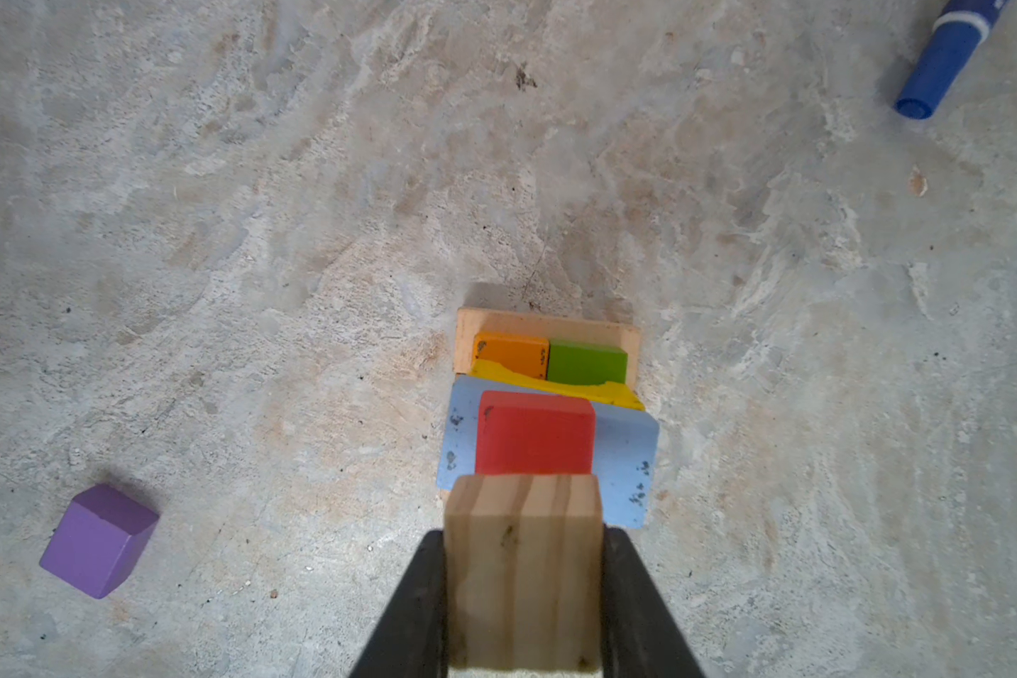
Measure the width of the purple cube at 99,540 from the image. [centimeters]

Roughly 3.4 cm

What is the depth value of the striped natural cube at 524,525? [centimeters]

Roughly 8.6 cm

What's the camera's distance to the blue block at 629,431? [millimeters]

Roughly 136 mm

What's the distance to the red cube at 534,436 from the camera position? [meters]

Roughly 0.120 m

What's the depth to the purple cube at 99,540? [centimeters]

Roughly 19.5 cm

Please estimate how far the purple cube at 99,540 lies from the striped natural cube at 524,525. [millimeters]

Roughly 213 mm

